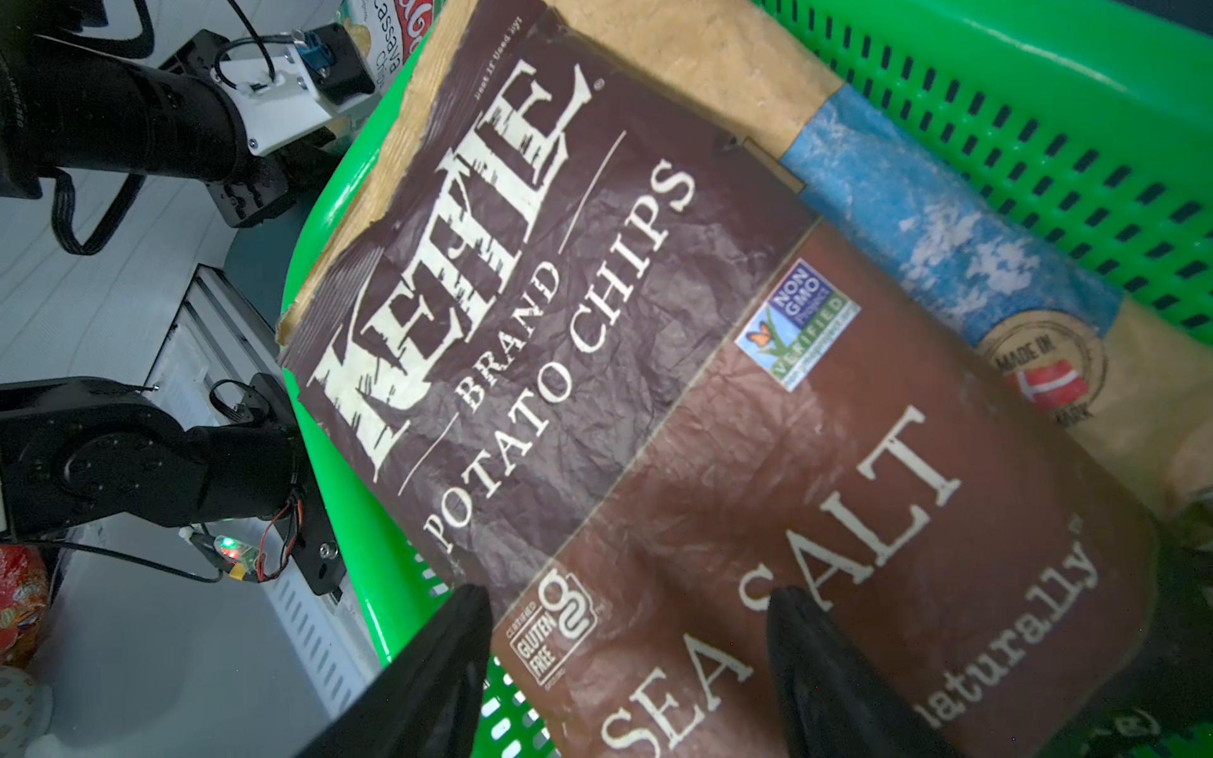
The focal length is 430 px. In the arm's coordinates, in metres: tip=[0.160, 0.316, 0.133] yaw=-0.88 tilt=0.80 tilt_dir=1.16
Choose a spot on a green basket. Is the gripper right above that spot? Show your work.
Green basket: pixel (1059, 98)
Where the gripper would land: (661, 586)
Gap right in the picture ≈ 0.105 m
Gap up in the picture ≈ 0.113 m
Picture right, in the arm's axes = (cos(yaw), sin(yaw)) = (cos(-0.88), sin(-0.88)) = (0.637, -0.771)
Picture up, in the arm's axes = (-sin(yaw), cos(yaw)) = (0.771, 0.637)
Move = gap right · picture right + gap up · picture up = 0.105 · (0.637, -0.771) + 0.113 · (0.771, 0.637) = (0.154, -0.009) m
Goal = tip + move = (0.160, 0.316) + (0.154, -0.009) = (0.314, 0.307) m
Length of the move = √(0.154² + (-0.009)²) = 0.154 m
Lined up (within 0.02 m)? 0.154 ≥ 0.02, so no
